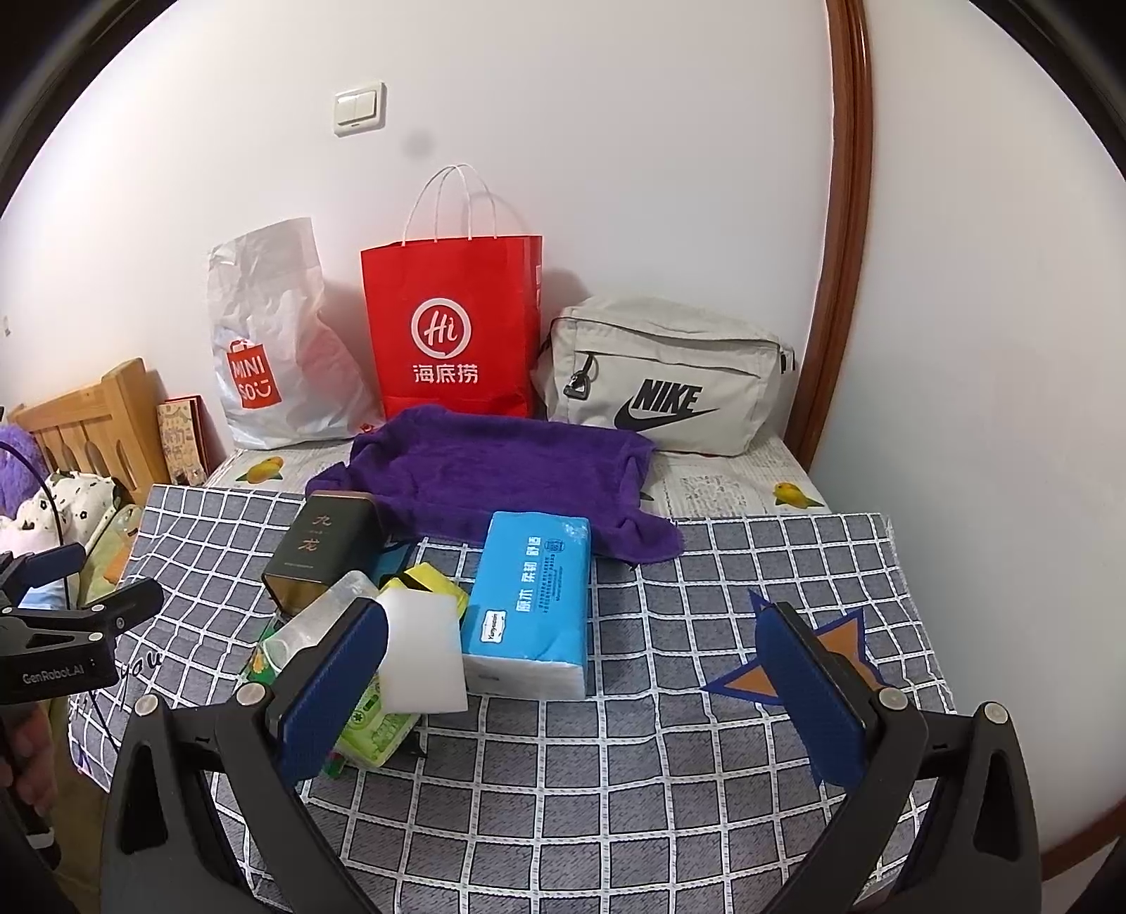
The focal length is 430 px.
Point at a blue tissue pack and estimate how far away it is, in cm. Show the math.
Location: (529, 601)
Edge pixels: (469, 604), (587, 607)
Size in pixels = √((587 − 469)² + (607 − 604)²) = 118 px
Real size ≈ 8.7 cm
Distance = focal length × real size / size in pixels = 430 × 8.7 / 118 = 31.7 cm
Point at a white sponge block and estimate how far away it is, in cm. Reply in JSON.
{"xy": [420, 671], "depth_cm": 24.5}
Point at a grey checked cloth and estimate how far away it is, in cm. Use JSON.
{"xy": [651, 794], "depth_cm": 22.3}
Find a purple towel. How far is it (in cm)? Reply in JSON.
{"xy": [440, 471], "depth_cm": 52.7}
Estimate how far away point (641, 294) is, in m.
0.65
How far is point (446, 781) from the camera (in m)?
0.23
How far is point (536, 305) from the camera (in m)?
0.58
